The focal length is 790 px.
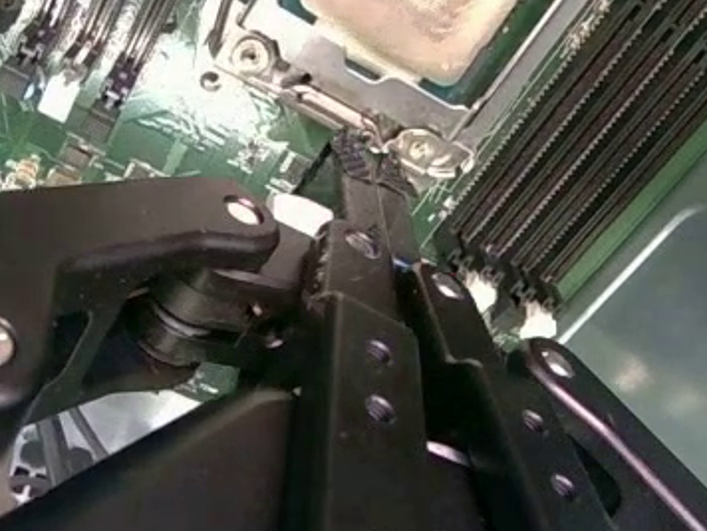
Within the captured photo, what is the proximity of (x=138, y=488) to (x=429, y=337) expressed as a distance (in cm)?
5.5

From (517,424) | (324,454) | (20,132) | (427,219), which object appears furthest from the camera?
(427,219)

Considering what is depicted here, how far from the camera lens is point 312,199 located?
16.1cm

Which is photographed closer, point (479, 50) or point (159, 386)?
point (159, 386)

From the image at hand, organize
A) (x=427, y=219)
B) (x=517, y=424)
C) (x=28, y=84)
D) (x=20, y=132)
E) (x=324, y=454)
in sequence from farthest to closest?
(x=427, y=219), (x=20, y=132), (x=28, y=84), (x=517, y=424), (x=324, y=454)

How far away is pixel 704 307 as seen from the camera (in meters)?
0.190

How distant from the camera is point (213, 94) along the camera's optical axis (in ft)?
0.620

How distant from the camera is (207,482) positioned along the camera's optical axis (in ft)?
0.233

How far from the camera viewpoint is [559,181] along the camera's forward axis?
20.7 cm

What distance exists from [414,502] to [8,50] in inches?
6.11

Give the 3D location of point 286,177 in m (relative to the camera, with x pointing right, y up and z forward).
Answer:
(-0.017, 0.023, 0.204)

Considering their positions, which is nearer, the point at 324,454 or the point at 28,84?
the point at 324,454

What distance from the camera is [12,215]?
8.5 centimetres

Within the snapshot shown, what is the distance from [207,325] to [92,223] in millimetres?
25

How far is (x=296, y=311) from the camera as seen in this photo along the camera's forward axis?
114mm

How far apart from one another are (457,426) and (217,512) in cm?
3.9

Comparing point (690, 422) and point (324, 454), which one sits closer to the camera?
point (324, 454)

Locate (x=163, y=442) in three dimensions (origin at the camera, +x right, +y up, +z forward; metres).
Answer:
(-0.018, -0.017, 0.074)

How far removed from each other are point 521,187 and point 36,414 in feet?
0.481

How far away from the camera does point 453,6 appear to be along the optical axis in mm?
174

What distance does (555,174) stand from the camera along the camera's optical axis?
205mm

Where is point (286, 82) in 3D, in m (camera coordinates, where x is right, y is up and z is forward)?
(-0.016, 0.043, 0.185)
